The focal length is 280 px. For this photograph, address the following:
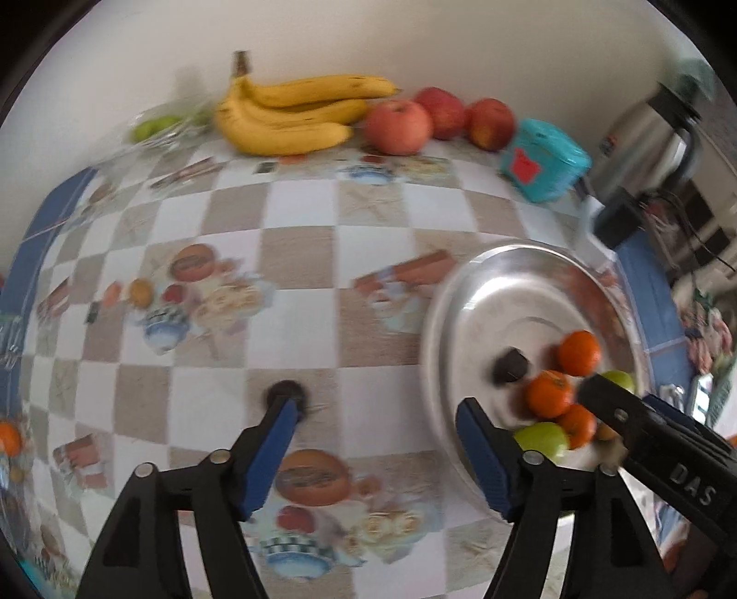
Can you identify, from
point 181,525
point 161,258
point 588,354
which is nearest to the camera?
point 181,525

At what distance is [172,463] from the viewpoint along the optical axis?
0.152m

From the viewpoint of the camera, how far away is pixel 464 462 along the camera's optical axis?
156 mm

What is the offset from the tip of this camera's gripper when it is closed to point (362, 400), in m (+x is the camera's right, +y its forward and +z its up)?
(-0.007, 0.058, -0.017)

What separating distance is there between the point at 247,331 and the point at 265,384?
0.043 m

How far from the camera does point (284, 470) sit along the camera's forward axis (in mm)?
165

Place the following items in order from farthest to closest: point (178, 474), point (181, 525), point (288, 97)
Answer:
point (288, 97) → point (181, 525) → point (178, 474)

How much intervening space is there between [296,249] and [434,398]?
6.30 inches

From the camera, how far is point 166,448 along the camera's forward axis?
156 mm

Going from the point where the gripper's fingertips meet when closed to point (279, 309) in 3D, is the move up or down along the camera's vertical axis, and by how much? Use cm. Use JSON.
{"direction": "up", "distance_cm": 4.6}

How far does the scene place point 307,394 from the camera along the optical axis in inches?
7.32

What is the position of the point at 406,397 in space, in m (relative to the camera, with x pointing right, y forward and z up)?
(0.023, 0.192, -0.051)

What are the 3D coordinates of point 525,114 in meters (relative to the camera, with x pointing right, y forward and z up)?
(0.257, 0.328, 0.356)

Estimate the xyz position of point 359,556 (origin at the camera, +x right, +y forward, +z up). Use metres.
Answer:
(-0.009, 0.145, -0.159)

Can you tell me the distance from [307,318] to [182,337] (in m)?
0.107

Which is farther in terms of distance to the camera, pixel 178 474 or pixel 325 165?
pixel 325 165

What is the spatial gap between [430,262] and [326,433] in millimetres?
159

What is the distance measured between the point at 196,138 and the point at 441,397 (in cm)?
45.5

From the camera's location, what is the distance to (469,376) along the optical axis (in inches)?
7.86

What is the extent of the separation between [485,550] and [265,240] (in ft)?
1.021

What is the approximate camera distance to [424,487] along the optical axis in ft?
0.555

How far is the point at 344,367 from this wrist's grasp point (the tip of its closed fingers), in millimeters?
68

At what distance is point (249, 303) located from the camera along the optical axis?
20.5 centimetres

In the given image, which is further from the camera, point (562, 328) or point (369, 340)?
point (562, 328)

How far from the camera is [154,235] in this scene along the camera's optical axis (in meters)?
0.218

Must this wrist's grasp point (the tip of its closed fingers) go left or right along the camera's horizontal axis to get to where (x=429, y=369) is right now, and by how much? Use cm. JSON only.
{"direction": "right", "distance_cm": 3.4}
